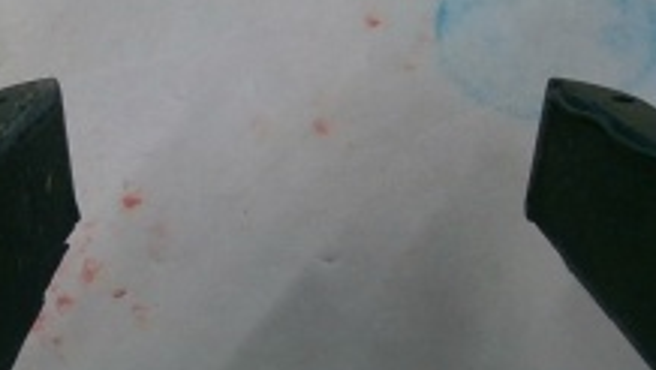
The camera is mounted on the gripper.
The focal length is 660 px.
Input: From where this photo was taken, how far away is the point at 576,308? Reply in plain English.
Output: About 12.0 centimeters.
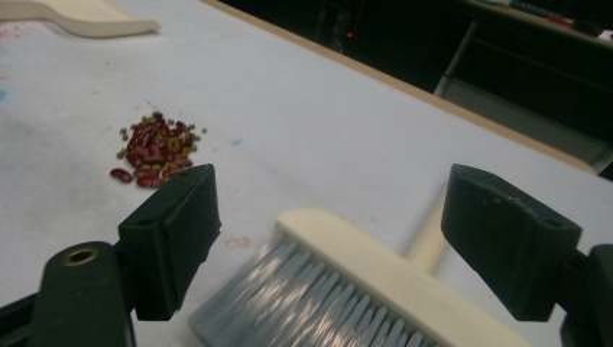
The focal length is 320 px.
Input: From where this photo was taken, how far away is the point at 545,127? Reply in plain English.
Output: About 140.4 centimeters.
